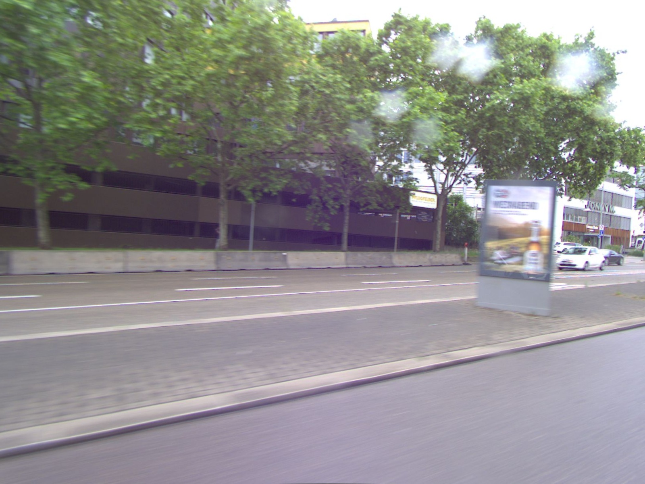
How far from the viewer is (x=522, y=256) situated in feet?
26.4

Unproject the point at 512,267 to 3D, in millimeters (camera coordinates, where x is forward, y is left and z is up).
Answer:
(8099, -3927, -511)

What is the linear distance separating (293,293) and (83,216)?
3012 cm

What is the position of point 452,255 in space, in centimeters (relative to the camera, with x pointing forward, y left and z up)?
(2706, -894, -87)

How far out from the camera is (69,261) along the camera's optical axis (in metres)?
14.7

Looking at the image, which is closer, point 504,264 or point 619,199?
point 504,264

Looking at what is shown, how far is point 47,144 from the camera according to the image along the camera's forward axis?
59.9 feet

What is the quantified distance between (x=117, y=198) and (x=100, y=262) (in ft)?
34.1

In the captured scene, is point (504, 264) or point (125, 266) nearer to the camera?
point (504, 264)

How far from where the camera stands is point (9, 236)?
71.4 feet

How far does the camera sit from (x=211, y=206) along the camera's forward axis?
26911mm

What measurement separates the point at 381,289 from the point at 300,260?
949cm

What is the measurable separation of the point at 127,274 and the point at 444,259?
1951 cm

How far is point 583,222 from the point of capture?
57813 millimetres

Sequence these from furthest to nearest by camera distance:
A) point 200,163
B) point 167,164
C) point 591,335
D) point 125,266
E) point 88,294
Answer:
point 167,164 → point 200,163 → point 125,266 → point 88,294 → point 591,335

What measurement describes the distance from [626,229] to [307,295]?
74.6 meters

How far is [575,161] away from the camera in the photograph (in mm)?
34146

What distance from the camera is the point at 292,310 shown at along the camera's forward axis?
6690 mm

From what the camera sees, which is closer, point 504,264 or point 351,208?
point 504,264

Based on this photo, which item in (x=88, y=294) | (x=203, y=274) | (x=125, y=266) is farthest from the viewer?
(x=125, y=266)

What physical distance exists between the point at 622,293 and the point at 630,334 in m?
5.14

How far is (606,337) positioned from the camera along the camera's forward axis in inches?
260

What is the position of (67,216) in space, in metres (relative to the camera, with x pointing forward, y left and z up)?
(40.42, 25.56, 2.47)
